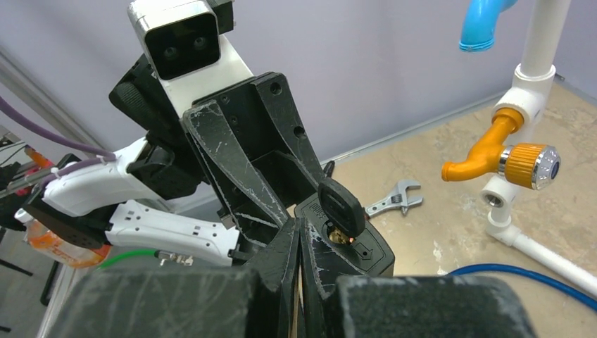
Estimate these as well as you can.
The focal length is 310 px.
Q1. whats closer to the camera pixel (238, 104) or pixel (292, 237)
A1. pixel (292, 237)

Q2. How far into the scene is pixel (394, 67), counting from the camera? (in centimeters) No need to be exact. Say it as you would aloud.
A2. sixty-seven centimetres

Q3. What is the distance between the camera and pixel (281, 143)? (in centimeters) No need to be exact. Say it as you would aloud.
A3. twenty centimetres

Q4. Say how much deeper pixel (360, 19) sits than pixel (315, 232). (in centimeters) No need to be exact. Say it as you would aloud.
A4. forty-seven centimetres

